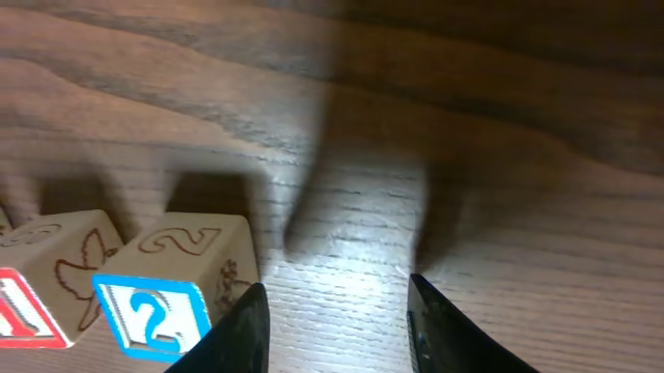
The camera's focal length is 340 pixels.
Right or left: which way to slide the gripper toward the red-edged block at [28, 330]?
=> left
